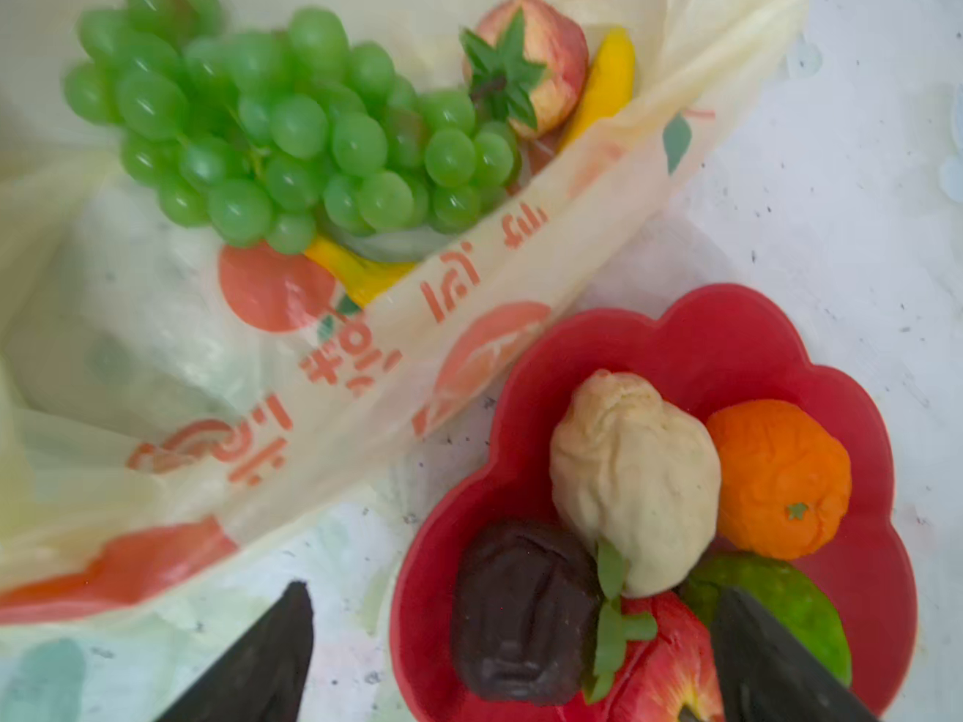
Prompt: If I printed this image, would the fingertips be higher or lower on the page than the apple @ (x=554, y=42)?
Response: lower

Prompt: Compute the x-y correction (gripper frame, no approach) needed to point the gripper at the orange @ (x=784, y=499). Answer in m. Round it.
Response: right: 0.12 m / down: 0.07 m

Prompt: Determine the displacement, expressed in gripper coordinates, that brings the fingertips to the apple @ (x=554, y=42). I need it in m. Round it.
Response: right: 0.02 m / up: 0.10 m / forward: 0.16 m

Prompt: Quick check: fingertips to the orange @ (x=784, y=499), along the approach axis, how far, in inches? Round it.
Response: 4 in

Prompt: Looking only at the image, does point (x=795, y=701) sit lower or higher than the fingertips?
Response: lower

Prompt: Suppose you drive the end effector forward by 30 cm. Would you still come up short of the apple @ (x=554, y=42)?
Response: nope

